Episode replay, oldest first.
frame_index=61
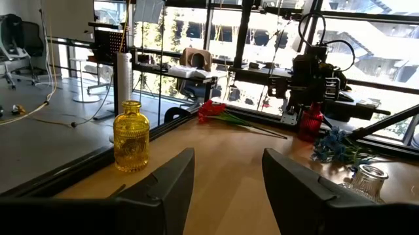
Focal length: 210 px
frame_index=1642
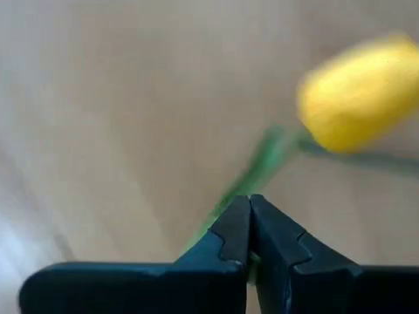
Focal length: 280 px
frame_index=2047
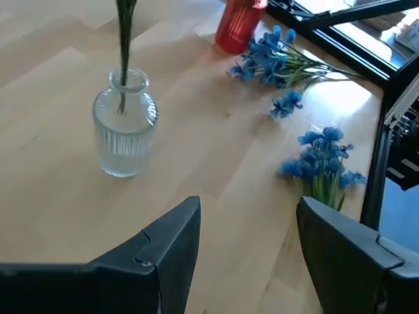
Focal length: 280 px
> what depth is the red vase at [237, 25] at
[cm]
45.8 cm
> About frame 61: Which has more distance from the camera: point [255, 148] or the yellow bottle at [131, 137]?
point [255, 148]
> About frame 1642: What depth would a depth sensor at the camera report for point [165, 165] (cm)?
20.1 cm
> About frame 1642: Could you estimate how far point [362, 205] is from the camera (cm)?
17.6 cm
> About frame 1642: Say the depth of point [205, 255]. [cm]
6.1 cm
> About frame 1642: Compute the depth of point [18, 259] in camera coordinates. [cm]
27.3 cm
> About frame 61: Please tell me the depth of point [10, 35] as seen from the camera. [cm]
337.1 cm
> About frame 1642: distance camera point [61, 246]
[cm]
25.3 cm
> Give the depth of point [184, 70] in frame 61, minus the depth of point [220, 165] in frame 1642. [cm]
201.5 cm
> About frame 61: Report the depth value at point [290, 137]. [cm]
67.0 cm
